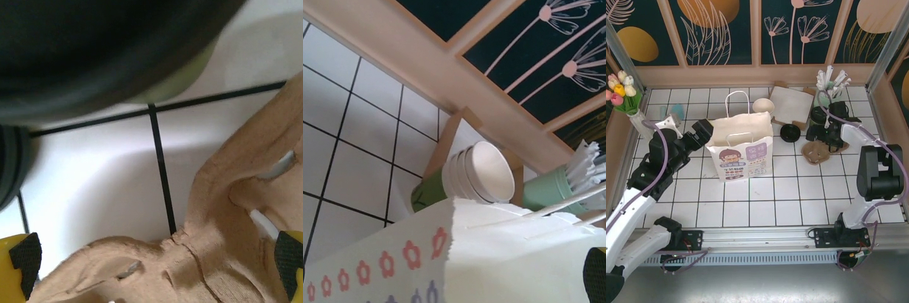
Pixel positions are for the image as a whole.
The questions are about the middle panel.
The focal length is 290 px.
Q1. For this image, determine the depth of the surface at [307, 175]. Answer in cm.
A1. 36.5 cm

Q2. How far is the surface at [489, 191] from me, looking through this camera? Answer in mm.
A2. 370 mm

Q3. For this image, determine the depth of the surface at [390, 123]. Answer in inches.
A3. 20.5 in

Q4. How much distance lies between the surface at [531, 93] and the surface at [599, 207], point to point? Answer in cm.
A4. 28.7 cm

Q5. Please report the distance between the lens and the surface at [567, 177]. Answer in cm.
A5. 58.4 cm

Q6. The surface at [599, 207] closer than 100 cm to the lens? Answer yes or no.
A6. Yes

